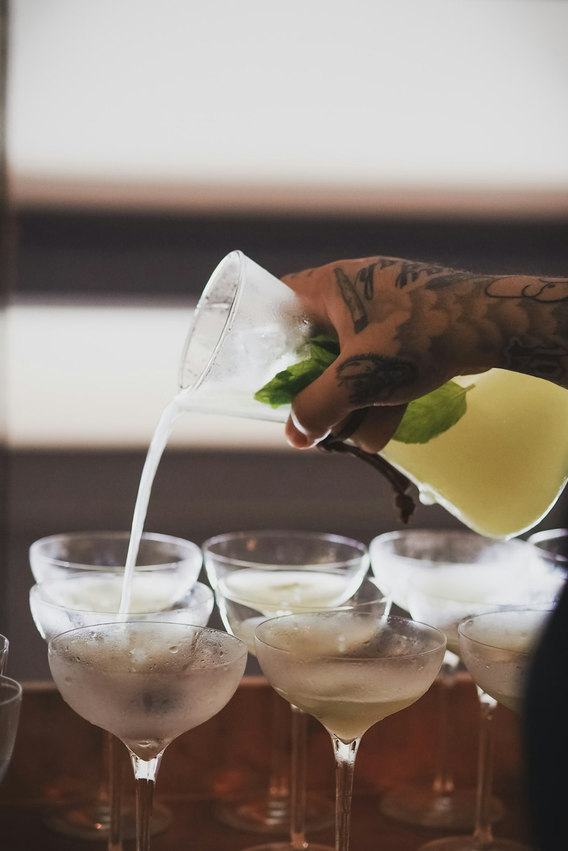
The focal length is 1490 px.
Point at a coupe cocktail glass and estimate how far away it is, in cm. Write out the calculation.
Position in the image: (262, 597)
Endpoints: (277, 847), (282, 530)
Size in pixels = √((282 - 277)² + (847 - 530)²) = 317 px
True size ≈ 17.4 cm
Depth = focal length × true size / size in pixels = 1490 × 17.4 / 317 = 81.8 cm
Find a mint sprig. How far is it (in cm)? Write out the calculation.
Position in the image: (414, 415)
Endpoints: (277, 374), (460, 418)
Size in pixels = √((460 - 277)² + (418 - 374)²) = 188 px
True size ≈ 9.6 cm
Depth = focal length × true size / size in pixels = 1490 × 9.6 / 188 = 76.1 cm
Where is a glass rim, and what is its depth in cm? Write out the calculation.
Position in the image: (146, 624)
Endpoints: (49, 639), (245, 644)
Size in pixels = √((245 - 49)² + (644 - 639)²) = 196 px
True size ≈ 8.8 cm
Depth = focal length × true size / size in pixels = 1490 × 8.8 / 196 = 66.9 cm
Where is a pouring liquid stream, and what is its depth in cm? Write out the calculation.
Position in the image: (146, 493)
Endpoints: (118, 613), (180, 393)
Size in pixels = √((180 - 118)² + (613 - 393)²) = 229 px
True size ≈ 11.9 cm
Depth = focal length × true size / size in pixels = 1490 × 11.9 / 229 = 77.4 cm
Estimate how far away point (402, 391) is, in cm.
69.5
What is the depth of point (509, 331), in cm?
69.1
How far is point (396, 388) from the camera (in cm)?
69.3
